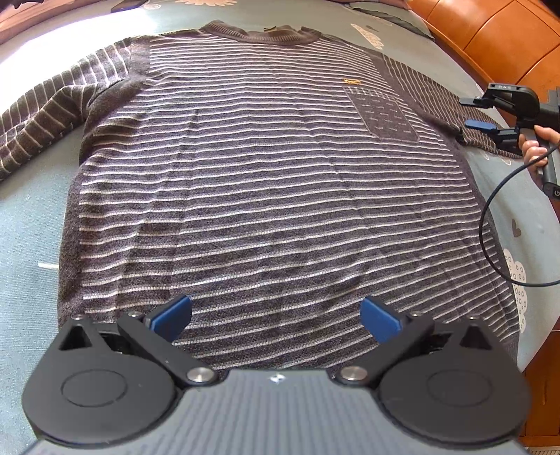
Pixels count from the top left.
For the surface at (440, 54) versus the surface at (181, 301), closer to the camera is the surface at (181, 301).
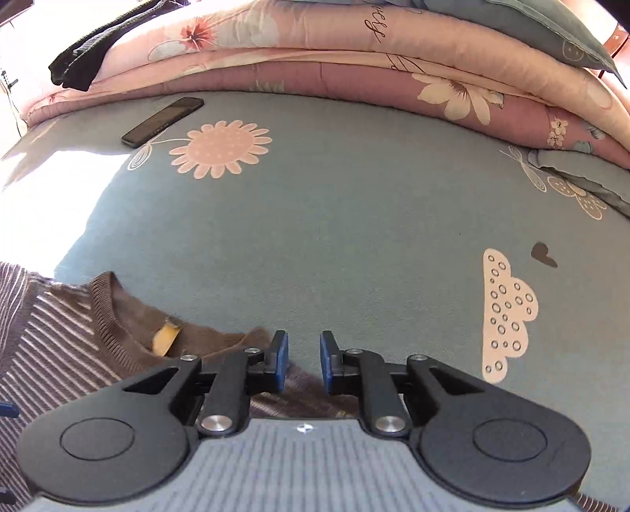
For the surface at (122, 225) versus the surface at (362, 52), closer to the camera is the surface at (122, 225).
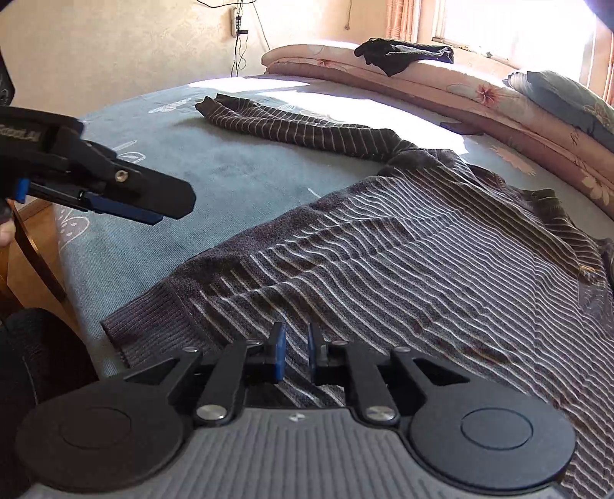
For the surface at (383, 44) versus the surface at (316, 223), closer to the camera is the surface at (316, 223).
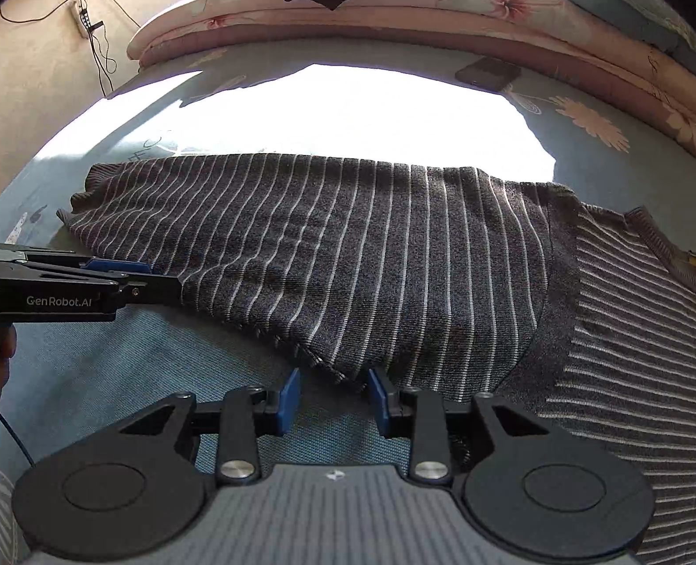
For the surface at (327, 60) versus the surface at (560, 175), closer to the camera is the surface at (560, 175).
